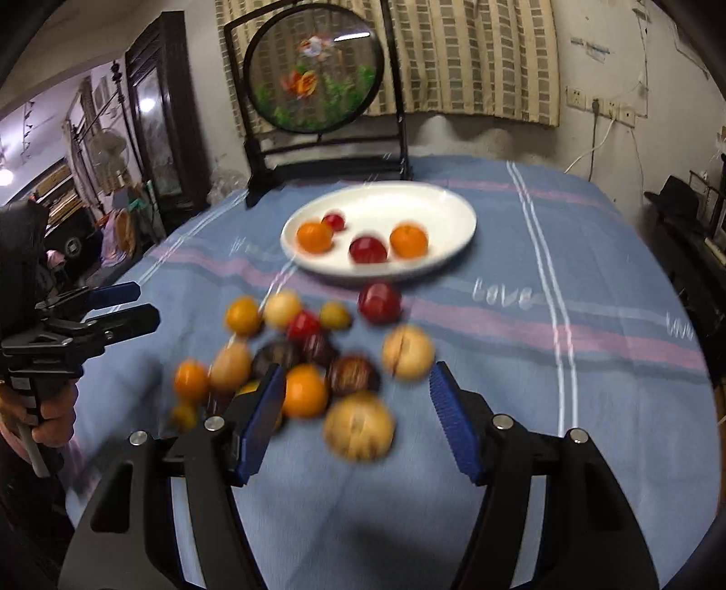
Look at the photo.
The estimated distance from the surface at (286, 352) to the surface at (409, 397) is eleven centimetres.
Along the camera's viewing axis, the surface at (421, 114) is ninety-two centimetres out.
The camera is separated from the surface at (392, 259) by thirty-two centimetres.
Measured from the camera, the farther of the surface at (294, 227) and the surface at (416, 253) is the surface at (294, 227).
The range offset of the surface at (154, 132) beyond the surface at (409, 397) is ninety-four centimetres.
